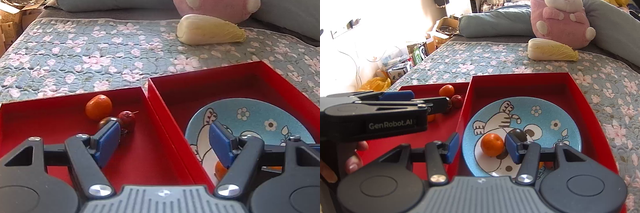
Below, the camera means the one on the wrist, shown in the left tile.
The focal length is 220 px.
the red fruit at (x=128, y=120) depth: 29.3 centimetres.
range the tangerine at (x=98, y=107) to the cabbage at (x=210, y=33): 37.2 centimetres.
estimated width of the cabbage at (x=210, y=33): 7.5 centimetres.
